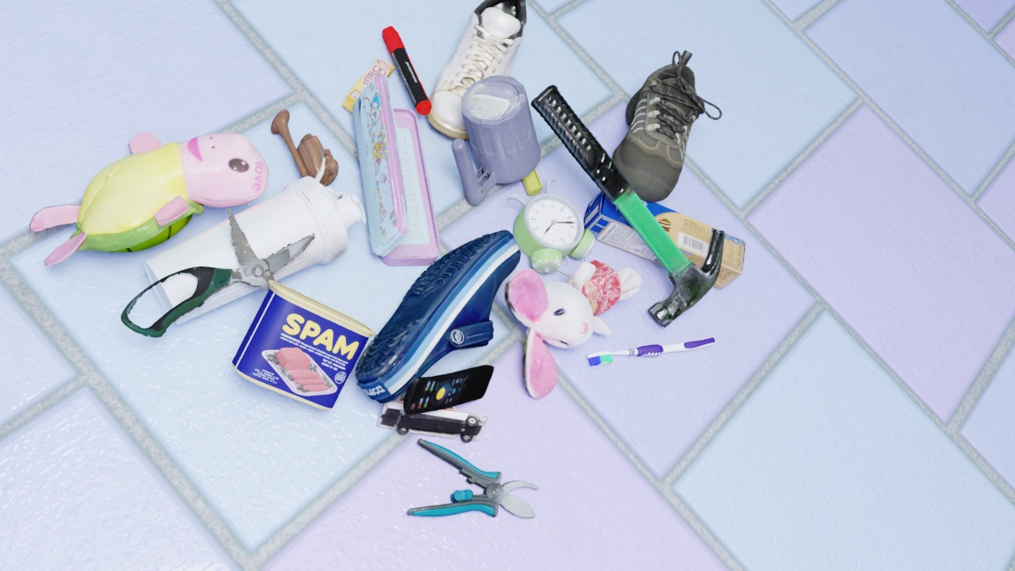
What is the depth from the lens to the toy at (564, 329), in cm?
93.8
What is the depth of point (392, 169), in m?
0.894
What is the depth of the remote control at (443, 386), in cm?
84.2
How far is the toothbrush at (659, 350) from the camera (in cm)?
99.4
